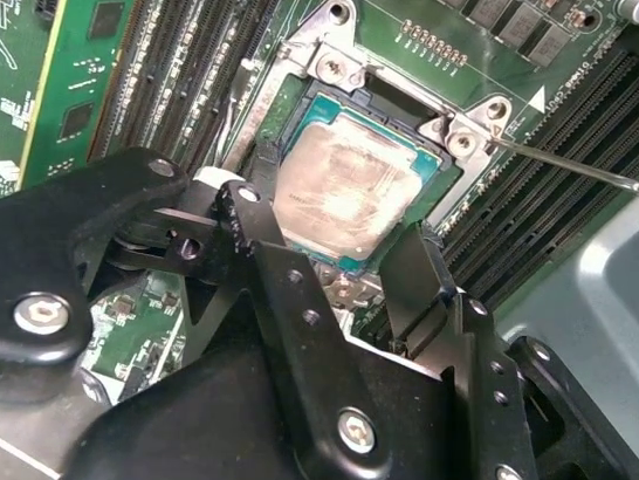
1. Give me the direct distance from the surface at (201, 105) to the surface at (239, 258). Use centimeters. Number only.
6.6
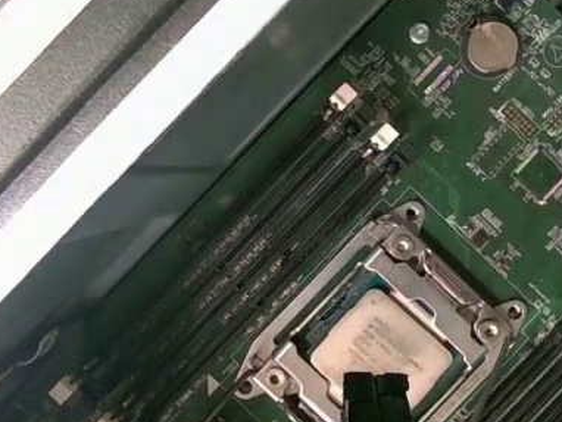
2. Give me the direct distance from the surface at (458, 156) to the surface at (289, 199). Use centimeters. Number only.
6.7
